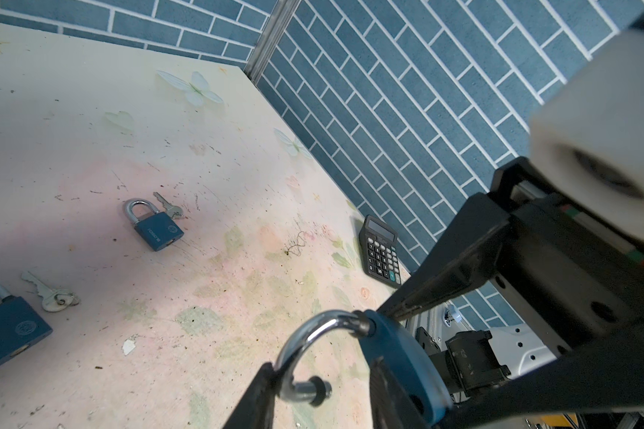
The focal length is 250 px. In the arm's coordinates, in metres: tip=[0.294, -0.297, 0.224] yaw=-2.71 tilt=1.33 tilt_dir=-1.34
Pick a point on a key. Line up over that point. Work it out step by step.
Key: at (173, 211)
Spot straight below the gripper: (308, 377)
Gap right in the image ≈ -0.075 m
Gap up in the image ≈ 0.219 m
Image right, in the arm's axes = (cos(yaw), sin(yaw)) = (cos(-2.71), sin(-2.71)) = (-0.908, -0.418)
Image up, in the arm's axes = (-sin(yaw), cos(yaw)) = (0.418, -0.908)
Move = gap right × image right + gap up × image up = -0.075 × (-0.908, -0.418) + 0.219 × (0.418, -0.908) = (0.160, -0.168) m
Goal = tip + move = (0.294, -0.297) + (0.160, -0.168) = (0.454, -0.465) m
Distance to move = √(0.160² + (-0.168)²) = 0.232 m
Lined up before the move (within 0.02 m)? 0.232 ≥ 0.02, so no
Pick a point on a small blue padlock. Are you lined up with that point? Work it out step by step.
Small blue padlock: at (156, 228)
Spot straight below the gripper: (308, 377)
Gap right in the image ≈ -0.082 m
Gap up in the image ≈ 0.176 m
Image right, in the arm's axes = (cos(yaw), sin(yaw)) = (cos(-2.71), sin(-2.71)) = (-0.908, -0.418)
Image up, in the arm's axes = (-sin(yaw), cos(yaw)) = (0.418, -0.908)
Move = gap right × image right + gap up × image up = -0.082 × (-0.908, -0.418) + 0.176 × (0.418, -0.908) = (0.148, -0.126) m
Goal = tip + move = (0.294, -0.297) + (0.148, -0.126) = (0.442, -0.423) m
Distance to move = √(0.148² + (-0.126)²) = 0.194 m
Lined up (within 0.02 m)? 0.194 ≥ 0.02, so no
